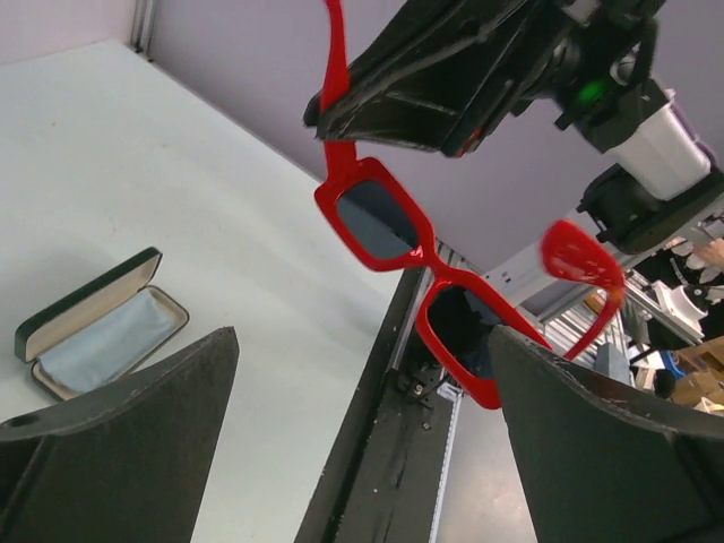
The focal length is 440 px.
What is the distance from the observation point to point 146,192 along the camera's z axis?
0.651 meters

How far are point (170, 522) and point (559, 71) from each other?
315 mm

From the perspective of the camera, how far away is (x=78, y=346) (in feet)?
1.566

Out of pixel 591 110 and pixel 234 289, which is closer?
pixel 591 110

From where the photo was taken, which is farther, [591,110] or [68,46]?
[68,46]

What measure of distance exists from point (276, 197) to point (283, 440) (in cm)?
43.1

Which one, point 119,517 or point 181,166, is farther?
point 181,166

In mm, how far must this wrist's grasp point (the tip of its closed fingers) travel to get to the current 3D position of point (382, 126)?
120

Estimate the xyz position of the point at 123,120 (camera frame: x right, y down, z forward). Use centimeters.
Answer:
(-39.6, -25.2, 71.6)

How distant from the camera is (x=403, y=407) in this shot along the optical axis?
0.646 m

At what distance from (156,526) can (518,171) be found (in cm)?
84.4

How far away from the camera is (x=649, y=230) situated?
1.616ft

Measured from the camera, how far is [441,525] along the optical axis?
565 millimetres

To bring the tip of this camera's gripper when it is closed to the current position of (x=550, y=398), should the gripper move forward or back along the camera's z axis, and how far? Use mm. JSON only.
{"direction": "back", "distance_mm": 49}

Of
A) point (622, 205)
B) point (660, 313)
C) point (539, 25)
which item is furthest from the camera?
point (660, 313)

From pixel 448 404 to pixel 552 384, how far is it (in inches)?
24.69

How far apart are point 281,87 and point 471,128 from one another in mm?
718

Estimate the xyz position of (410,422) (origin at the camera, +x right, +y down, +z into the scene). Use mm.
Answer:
(63, 212, 635)

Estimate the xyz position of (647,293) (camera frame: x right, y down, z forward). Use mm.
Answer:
(885, 59, 1377)

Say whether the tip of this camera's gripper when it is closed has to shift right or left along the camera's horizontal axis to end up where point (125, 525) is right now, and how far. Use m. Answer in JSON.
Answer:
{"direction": "left", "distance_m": 0.043}

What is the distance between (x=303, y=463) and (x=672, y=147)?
0.512m

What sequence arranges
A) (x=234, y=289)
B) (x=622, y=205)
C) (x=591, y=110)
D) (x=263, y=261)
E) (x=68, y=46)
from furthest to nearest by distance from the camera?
1. (x=68, y=46)
2. (x=263, y=261)
3. (x=234, y=289)
4. (x=622, y=205)
5. (x=591, y=110)

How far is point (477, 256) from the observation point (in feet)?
3.156

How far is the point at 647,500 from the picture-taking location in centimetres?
6.7

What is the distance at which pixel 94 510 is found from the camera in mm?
72

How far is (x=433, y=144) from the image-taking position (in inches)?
9.69

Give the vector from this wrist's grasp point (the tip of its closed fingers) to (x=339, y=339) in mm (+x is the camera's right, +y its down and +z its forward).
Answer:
(-37, 81, 519)
